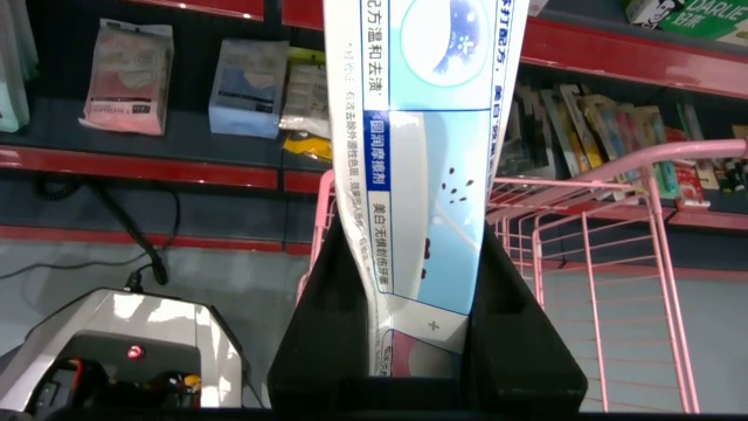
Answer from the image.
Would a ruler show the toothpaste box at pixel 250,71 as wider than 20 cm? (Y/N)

N

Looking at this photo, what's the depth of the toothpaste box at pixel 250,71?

Looks like 65.2 cm.

